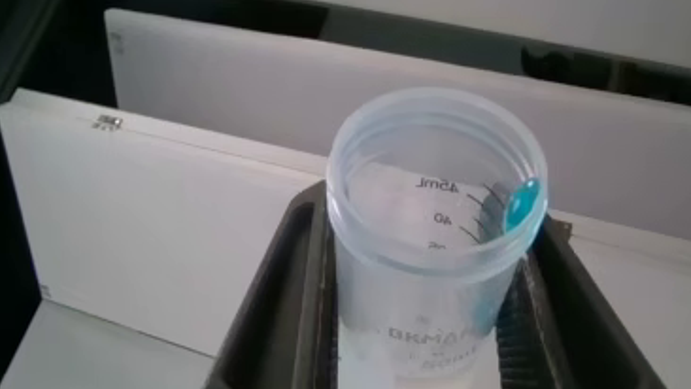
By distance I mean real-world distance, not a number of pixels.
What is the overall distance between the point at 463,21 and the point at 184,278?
85.6cm

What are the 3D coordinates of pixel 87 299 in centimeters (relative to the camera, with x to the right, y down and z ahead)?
(-50.6, 20.7, 119.2)

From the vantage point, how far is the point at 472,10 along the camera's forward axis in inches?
56.00

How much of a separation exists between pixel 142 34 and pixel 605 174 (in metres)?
0.864

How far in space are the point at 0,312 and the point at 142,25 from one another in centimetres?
176.4

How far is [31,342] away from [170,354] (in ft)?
1.041

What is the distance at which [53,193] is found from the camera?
1075mm

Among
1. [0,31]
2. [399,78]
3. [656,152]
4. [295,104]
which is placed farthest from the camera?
[0,31]

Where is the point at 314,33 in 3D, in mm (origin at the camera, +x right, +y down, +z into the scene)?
(-77, -403, 1557)

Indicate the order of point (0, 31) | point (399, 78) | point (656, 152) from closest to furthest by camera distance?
point (656, 152) < point (399, 78) < point (0, 31)

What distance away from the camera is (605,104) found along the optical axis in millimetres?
934

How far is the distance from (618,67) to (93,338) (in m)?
1.259

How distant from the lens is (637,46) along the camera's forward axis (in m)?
1.326

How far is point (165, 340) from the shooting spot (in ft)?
3.816

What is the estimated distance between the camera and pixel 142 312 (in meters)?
1.145

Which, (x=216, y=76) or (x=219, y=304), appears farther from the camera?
(x=216, y=76)

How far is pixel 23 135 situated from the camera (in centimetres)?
102.9

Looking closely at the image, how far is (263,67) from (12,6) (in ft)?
6.359

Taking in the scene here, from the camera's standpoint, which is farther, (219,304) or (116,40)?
(116,40)

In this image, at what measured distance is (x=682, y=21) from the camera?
4.320 feet

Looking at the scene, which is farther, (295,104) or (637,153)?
(295,104)

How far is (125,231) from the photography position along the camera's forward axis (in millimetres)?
1057

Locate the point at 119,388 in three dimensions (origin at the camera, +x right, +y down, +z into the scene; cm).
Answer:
(-42.6, 36.6, 113.5)
